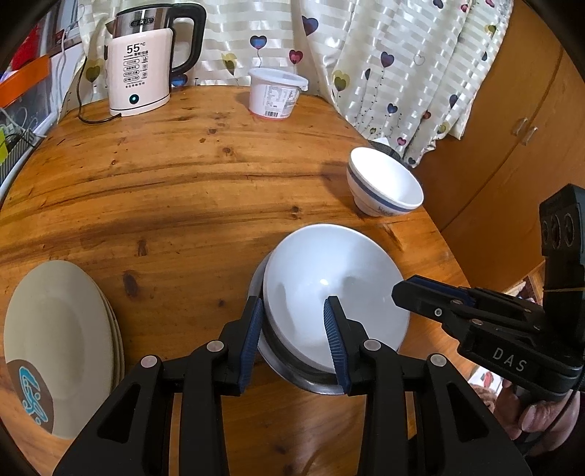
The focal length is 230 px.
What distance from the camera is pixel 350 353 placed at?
0.073 m

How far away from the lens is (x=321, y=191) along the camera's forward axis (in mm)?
294

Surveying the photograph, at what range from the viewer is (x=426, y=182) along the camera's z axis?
35.44 inches

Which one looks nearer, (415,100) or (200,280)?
(200,280)

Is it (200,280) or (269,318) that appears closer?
(269,318)

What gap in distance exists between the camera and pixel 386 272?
16.5 cm

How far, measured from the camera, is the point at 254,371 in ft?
0.499

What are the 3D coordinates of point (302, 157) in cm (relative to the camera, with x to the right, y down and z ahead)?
(1.8, -13.8, 33.3)

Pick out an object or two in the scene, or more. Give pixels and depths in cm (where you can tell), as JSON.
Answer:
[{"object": "wooden cabinet", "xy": [512, 128]}, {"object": "round wooden table", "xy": [183, 176], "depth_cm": 24.6}, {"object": "white lidded tub", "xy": [274, 93], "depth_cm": 34.0}, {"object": "steel bowl", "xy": [293, 374], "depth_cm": 11.5}, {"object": "plain white bowl", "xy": [329, 289], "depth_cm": 17.1}, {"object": "kettle", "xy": [143, 62]}]

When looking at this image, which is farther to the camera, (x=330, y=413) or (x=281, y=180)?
(x=281, y=180)

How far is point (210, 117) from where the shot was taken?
1.136 feet

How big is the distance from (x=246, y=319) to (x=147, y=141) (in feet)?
1.073

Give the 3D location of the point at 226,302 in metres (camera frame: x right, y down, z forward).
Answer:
(-0.054, 0.049, 0.179)

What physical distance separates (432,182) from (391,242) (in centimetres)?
84.3

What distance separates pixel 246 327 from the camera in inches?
3.52

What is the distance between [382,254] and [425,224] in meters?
0.224

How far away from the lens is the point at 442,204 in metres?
0.848

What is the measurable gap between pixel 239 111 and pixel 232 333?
43.7 cm
